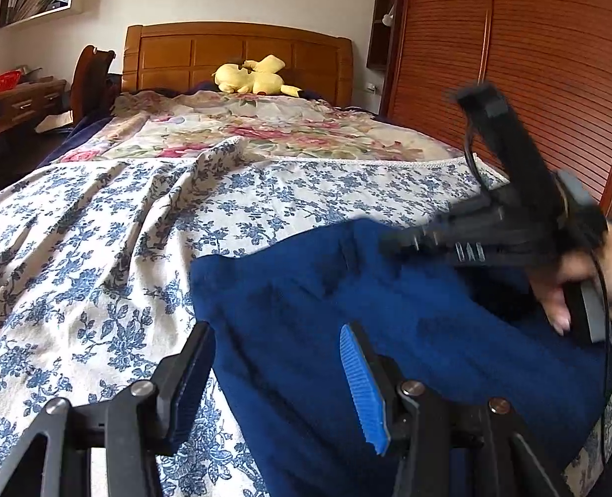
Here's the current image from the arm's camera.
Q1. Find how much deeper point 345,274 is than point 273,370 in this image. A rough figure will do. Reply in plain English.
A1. Just about 10 cm.

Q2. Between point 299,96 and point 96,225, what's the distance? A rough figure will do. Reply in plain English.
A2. Just about 147 cm.

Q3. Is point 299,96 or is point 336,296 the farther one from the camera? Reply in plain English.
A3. Farther: point 299,96

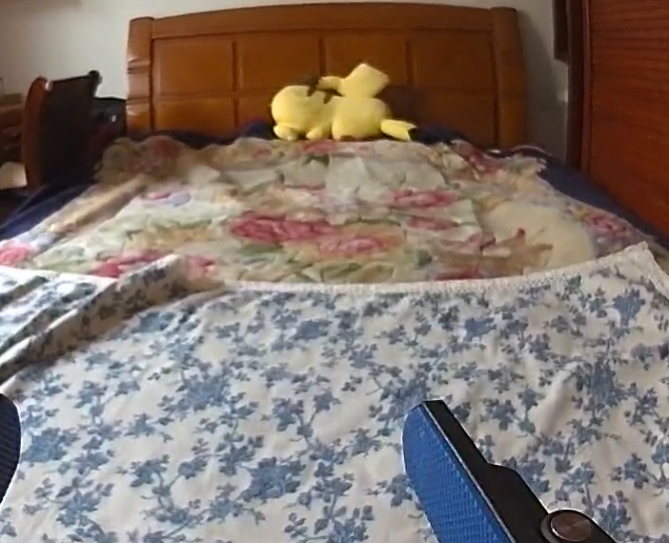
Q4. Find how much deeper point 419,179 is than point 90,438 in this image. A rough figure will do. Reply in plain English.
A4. Just about 108 cm.

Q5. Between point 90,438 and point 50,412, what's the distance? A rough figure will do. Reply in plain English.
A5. Just about 7 cm.

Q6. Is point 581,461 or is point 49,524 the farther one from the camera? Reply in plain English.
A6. Farther: point 581,461

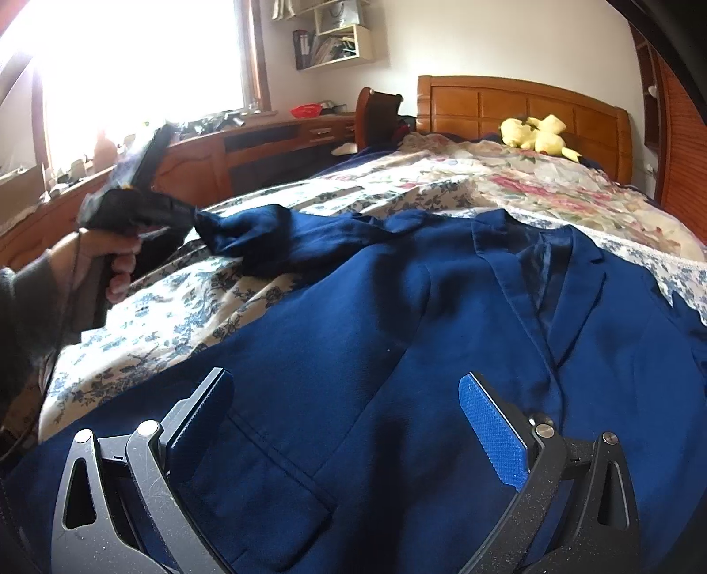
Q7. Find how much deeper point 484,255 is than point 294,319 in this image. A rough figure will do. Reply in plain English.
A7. Just about 7 cm.

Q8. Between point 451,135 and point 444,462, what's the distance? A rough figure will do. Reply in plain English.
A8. Just about 168 cm.

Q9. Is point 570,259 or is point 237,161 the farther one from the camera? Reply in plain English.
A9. Farther: point 237,161

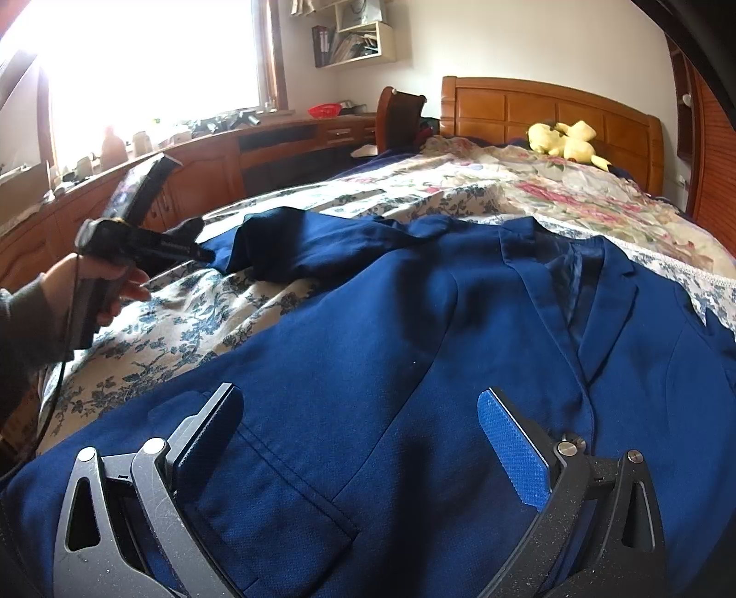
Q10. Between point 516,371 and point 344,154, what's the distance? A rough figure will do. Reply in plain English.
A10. Just about 167 cm.

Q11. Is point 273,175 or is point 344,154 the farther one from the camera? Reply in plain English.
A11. Farther: point 344,154

